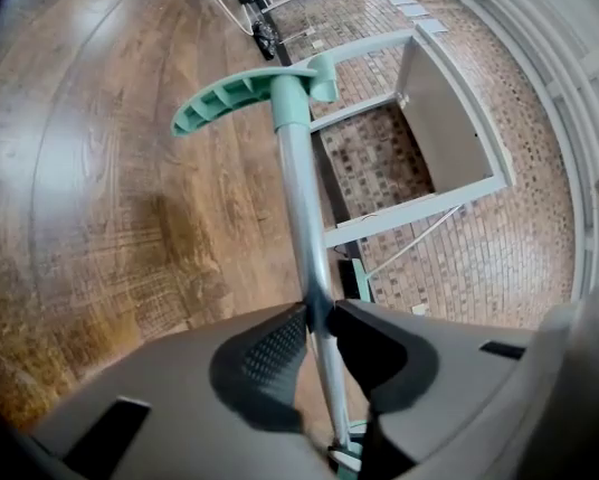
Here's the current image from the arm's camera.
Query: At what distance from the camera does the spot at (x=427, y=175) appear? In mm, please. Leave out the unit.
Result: 861
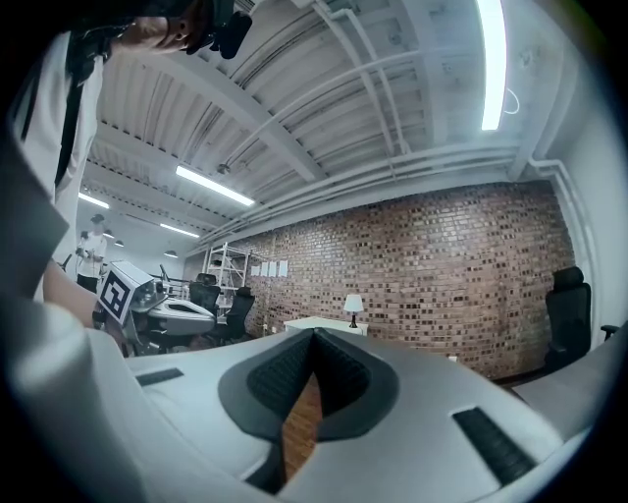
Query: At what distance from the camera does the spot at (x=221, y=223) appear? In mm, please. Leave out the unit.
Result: 3574
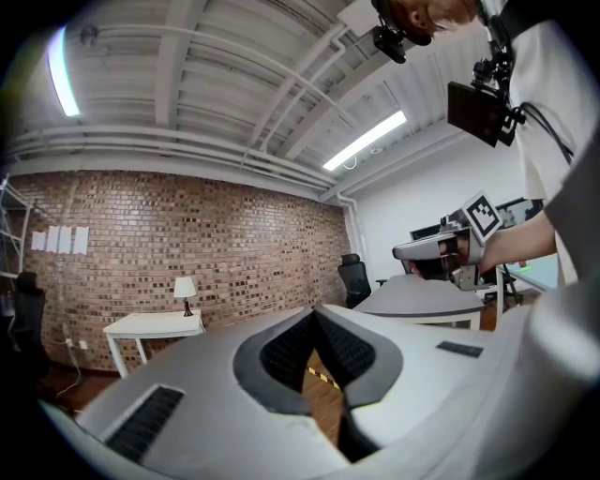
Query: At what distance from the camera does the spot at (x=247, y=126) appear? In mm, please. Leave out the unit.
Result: 1451
